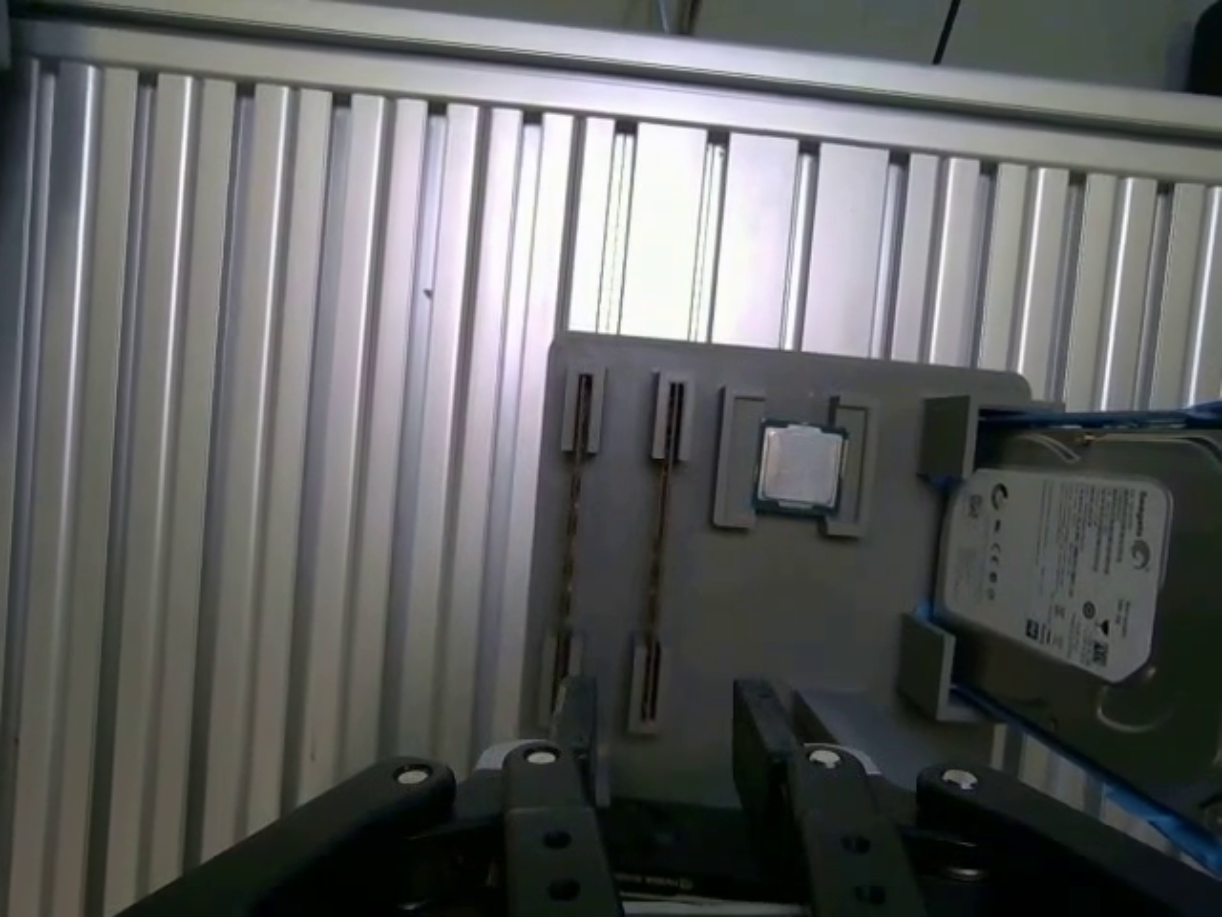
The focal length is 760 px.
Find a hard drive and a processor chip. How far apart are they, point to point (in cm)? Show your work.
Hard drive: at (1079, 564), depth: about 23.2 cm
Processor chip: at (799, 453), depth: about 30.6 cm
Gap in the image plane: about 7.8 cm
Depth gap = 30.6 - 23.2 = 7.4 cm
Straight-line distance = sqrt(gap in the image plane^2 + depth gap^2) = sqrt(7.8^2 + 7.4^2) = 10.8 cm
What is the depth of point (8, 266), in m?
0.31
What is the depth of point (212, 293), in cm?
31.5
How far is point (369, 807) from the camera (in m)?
0.10
